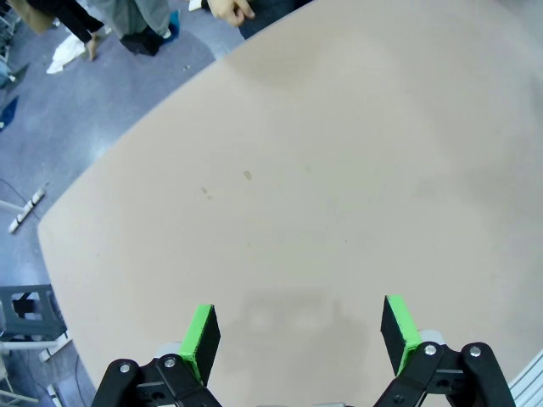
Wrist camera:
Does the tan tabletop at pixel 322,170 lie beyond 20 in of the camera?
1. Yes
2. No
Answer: 2
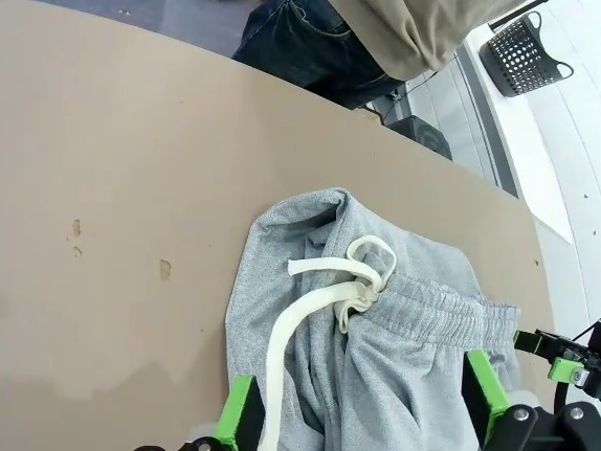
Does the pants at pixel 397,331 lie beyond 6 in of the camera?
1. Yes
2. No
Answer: 1
